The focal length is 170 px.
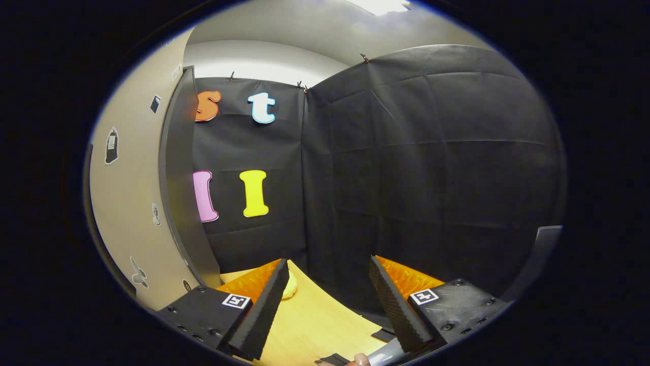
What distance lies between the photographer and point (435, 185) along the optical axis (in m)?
0.53

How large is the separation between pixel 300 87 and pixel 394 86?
0.78 metres

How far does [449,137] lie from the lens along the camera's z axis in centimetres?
47.5

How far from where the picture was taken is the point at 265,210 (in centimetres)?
90.5

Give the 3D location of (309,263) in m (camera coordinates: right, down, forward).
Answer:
(-0.130, 0.647, 1.089)

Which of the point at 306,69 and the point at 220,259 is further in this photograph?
the point at 306,69

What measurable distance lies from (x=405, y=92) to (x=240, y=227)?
116.1 cm

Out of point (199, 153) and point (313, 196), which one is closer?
point (199, 153)

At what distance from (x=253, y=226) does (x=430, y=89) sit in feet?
3.98

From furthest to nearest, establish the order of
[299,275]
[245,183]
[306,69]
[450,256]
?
[306,69]
[245,183]
[299,275]
[450,256]

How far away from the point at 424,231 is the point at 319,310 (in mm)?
532

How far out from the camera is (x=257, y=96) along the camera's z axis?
84.0cm

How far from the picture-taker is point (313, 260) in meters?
1.05

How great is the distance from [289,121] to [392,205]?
86.1 centimetres

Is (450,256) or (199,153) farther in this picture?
(199,153)

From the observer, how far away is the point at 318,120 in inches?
38.20

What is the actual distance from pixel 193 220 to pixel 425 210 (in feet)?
2.74

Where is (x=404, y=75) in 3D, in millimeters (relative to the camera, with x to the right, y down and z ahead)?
(381, -614, 553)

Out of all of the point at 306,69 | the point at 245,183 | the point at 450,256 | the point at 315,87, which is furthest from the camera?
the point at 306,69

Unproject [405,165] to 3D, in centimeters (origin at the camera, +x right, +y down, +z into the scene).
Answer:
(32.9, -10.1, 61.9)

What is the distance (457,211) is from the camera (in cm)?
46.6

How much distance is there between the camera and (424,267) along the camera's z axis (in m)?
0.54

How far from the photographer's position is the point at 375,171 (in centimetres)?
72.1
